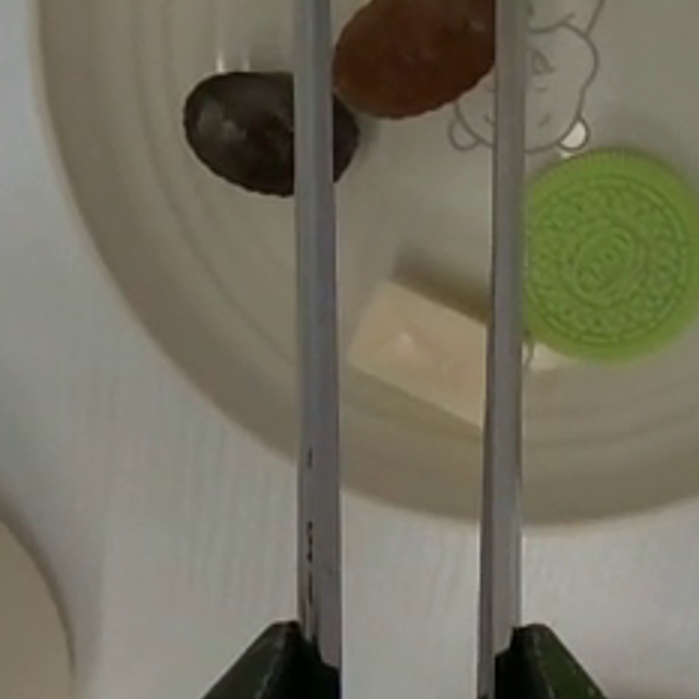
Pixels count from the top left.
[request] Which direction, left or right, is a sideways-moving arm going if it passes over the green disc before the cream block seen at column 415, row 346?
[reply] left
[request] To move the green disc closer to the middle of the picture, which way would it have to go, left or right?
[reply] left
